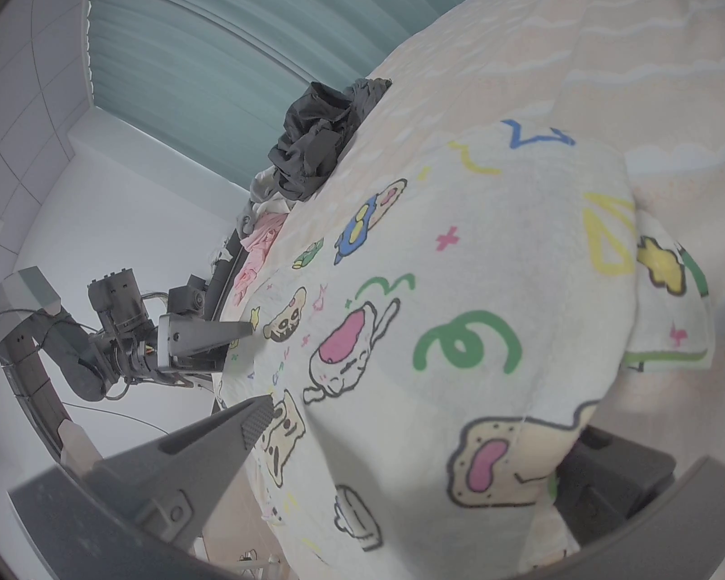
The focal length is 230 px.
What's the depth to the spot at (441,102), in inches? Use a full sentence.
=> The spot at (441,102) lies at roughly 8.3 in from the camera.
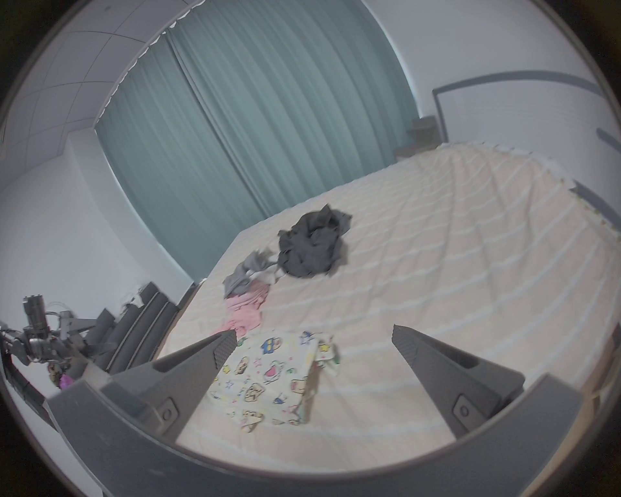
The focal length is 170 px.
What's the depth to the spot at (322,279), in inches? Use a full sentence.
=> The spot at (322,279) lies at roughly 20.2 in from the camera.
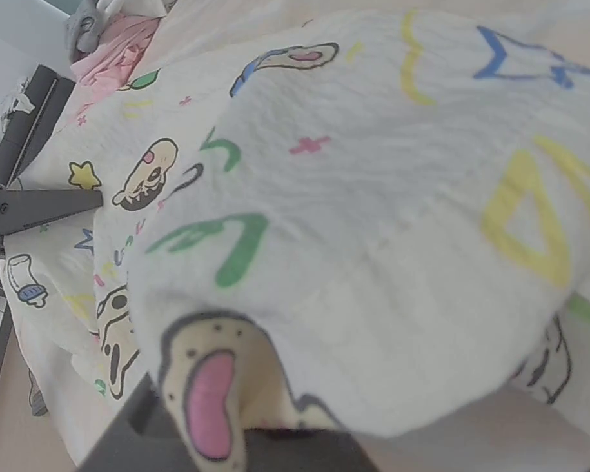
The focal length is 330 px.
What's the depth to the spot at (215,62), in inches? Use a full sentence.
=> The spot at (215,62) lies at roughly 7.5 in from the camera.
